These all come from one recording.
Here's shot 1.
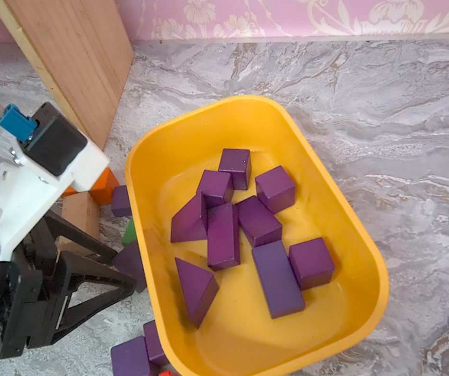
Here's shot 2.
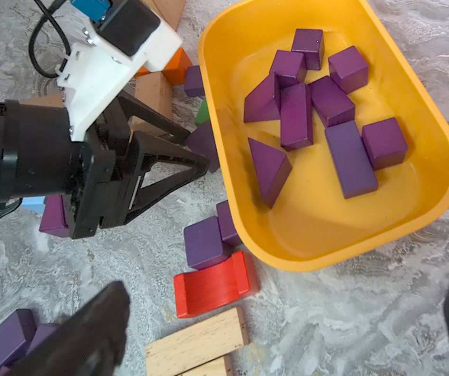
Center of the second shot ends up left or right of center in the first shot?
left
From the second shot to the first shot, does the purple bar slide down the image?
yes
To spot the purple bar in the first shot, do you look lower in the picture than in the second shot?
yes
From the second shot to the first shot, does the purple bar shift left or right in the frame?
left
